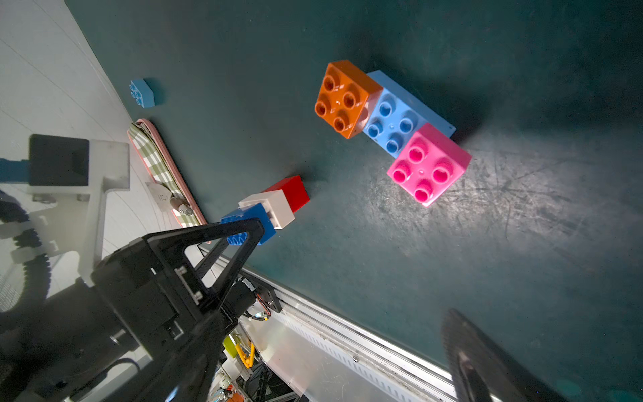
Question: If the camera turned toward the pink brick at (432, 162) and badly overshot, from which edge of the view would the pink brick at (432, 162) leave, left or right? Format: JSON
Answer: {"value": "left"}

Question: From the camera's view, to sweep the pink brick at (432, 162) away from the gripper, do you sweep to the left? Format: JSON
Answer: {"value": "no"}

